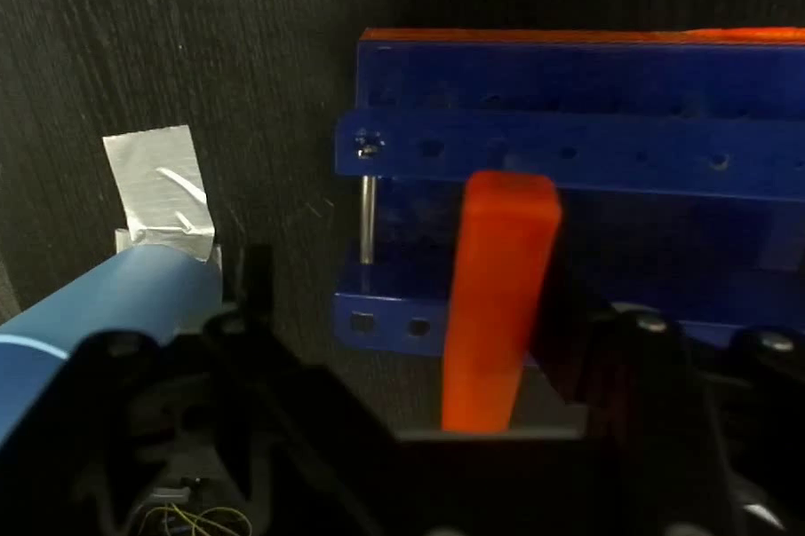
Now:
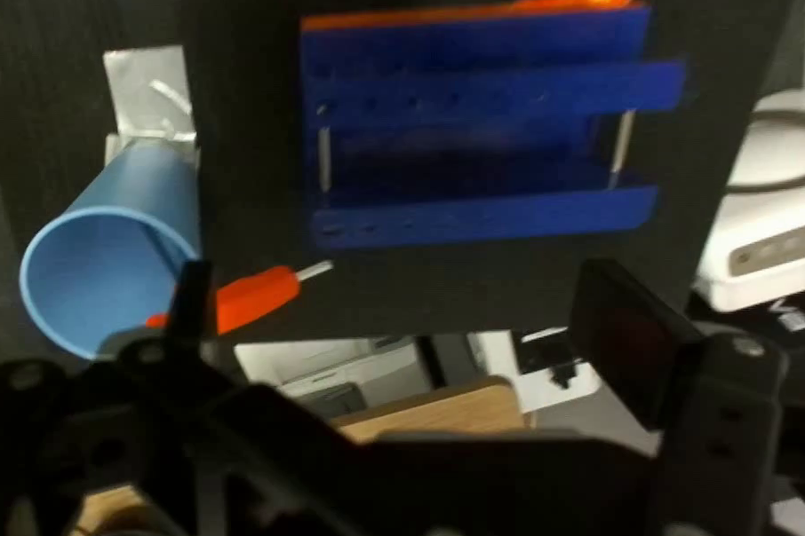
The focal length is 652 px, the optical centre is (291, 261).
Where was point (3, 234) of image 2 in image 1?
hidden
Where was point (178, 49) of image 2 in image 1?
[184, 128]
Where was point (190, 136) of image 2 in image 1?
[208, 229]
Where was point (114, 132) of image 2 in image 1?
[123, 227]
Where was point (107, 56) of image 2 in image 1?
[106, 140]
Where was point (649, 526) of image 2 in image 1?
on the gripper
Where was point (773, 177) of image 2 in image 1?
out of view
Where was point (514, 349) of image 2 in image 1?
hidden
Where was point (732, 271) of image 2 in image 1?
out of view
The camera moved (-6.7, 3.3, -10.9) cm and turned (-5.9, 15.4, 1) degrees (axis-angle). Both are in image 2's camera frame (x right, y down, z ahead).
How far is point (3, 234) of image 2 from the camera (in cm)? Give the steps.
In image 1: hidden, so can't triangulate
Estimated depth ≈ 160.7 cm
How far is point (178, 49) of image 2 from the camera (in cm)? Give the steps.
In image 1: (184, 128)
Lens distortion: small
With the camera's turn undone = (184, 128) rotated by (5.9, -15.4, -1) degrees = (-19, 44)
Shift in x = -19 − 178 = -197 px
Pixels from centre = -19 − 291 = -310 px
Depth = (focal length × move right − pixels from centre × move ahead) / shift = (652 × (-6.7) − (-310) × (-10.9)) / (-197) = (-4368.4 − 3379) / (-197) = -7747.4 / (-197) = 39.3 cm
